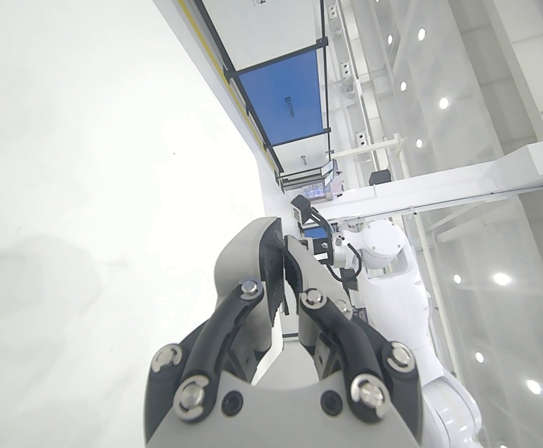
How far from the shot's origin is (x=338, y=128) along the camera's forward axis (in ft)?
16.919

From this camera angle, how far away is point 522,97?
8.965 feet

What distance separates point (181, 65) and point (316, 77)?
2523 millimetres

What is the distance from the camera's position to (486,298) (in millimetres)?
3608

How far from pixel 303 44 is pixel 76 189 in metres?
2.510

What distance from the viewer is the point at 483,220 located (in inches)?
141.64

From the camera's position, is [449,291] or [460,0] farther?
[449,291]

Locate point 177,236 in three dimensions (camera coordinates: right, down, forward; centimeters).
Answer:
(-11.8, 1.6, 30.1)

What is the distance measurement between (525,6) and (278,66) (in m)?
3.154

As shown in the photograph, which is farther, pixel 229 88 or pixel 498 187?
pixel 498 187

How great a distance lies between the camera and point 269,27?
6.364ft

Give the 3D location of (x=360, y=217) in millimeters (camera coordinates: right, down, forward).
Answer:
(1547, -107, 4023)

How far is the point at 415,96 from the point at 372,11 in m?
2.269

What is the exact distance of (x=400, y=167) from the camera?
510.6 centimetres

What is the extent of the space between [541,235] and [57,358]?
446.7 cm

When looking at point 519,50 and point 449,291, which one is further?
point 449,291

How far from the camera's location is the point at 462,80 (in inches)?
138.04

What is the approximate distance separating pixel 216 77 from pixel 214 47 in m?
0.251

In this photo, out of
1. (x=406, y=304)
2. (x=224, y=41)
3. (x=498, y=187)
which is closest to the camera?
(x=406, y=304)

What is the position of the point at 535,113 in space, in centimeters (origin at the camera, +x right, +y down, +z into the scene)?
(311.8, -131.3, 261.1)

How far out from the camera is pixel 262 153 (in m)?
3.450

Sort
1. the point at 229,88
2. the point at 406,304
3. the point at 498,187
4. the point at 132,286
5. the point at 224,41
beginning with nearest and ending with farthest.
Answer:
the point at 132,286 < the point at 406,304 < the point at 224,41 < the point at 229,88 < the point at 498,187

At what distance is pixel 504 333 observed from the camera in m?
3.312
